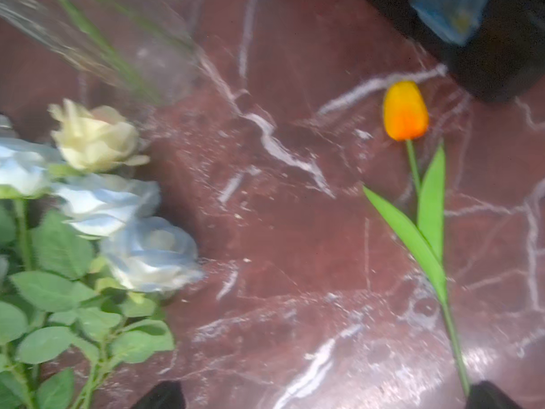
Prompt: The spot at (73, 363) vs the spot at (544, 24): how much deeper into the scene is the first (cm)?
Response: About 21.3 centimeters.

Prompt: Find the depth of the spot at (342, 263). (Unit: cm)
Response: About 26.7 centimeters.

Prompt: What distance separates the spot at (196, 408) from the camera (cm)?
Response: About 29.9 centimeters.

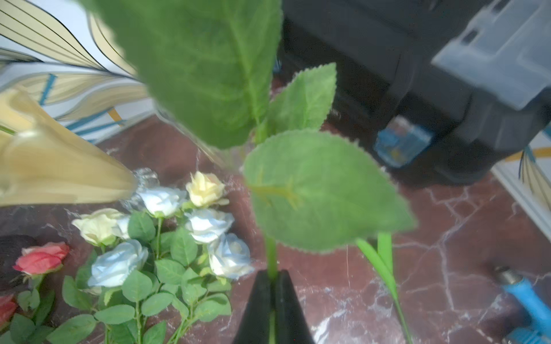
Prompt: The spot at (422, 135) vs the spot at (257, 287): how much deeper into the scene is the first (cm)?
Response: About 13.5 centimeters.

Prompt: Find the depth of the spot at (390, 253). (Unit: cm)
Response: About 30.0 centimeters.

Prompt: What distance separates the spot at (321, 265) from the camera (cm)?
Response: About 32.0 centimeters.

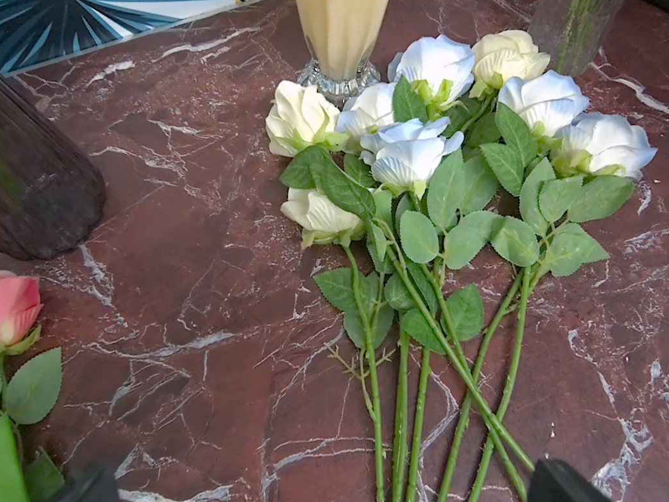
Prompt: Find the depth of the spot at (223, 326). (Unit: cm)
Response: About 35.7 centimeters.

Prompt: What distance separates the spot at (369, 439) from the camera (cm)?
Response: About 32.5 centimeters.

